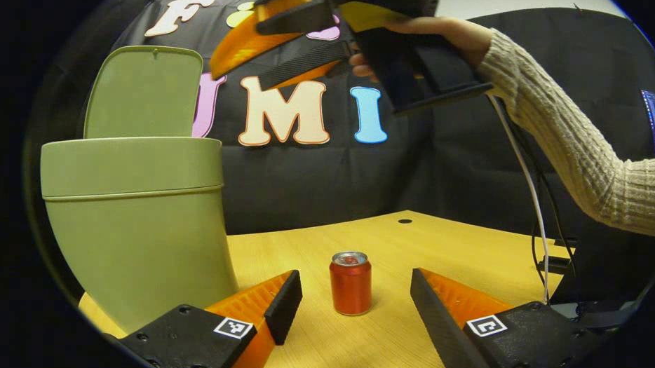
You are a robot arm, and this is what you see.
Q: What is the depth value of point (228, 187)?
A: 0.692 metres.
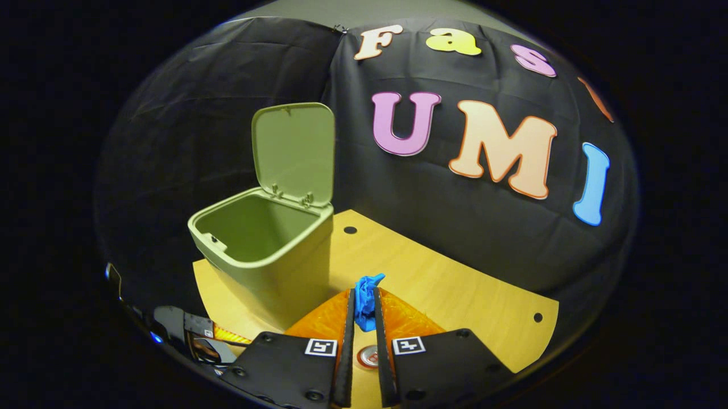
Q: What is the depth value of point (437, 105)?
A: 0.478 metres.
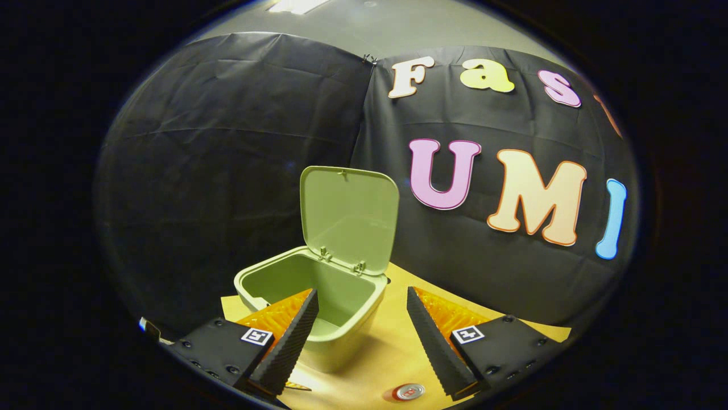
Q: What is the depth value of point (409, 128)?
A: 0.738 metres.
